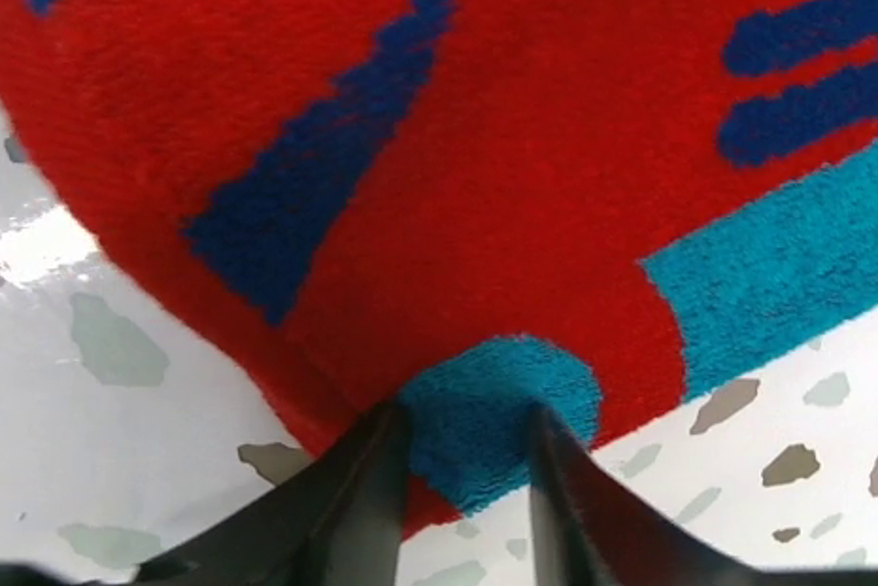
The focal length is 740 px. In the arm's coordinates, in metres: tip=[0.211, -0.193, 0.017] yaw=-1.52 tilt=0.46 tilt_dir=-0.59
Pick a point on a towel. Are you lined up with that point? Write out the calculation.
Towel: pixel (478, 129)
Where the gripper would land: (464, 416)
Offset right in the picture ≈ 0.002 m
Offset up in the picture ≈ 0.059 m
Picture right, in the arm's axes = (cos(yaw), sin(yaw)) = (cos(-1.52), sin(-1.52)) = (0.051, -0.999)
Picture up, in the arm's axes = (-sin(yaw), cos(yaw)) = (0.999, 0.051)
Move = offset right * picture right + offset up * picture up = 0.002 * (0.051, -0.999) + 0.059 * (0.999, 0.051) = (0.059, 0.001) m
New position = tip + move = (0.211, -0.193) + (0.059, 0.001) = (0.270, -0.192) m
Distance to move = sqrt(0.059^2 + 0.001^2) = 0.059 m
Lined up (within 0.02 m)? 0.059 >= 0.02, so no
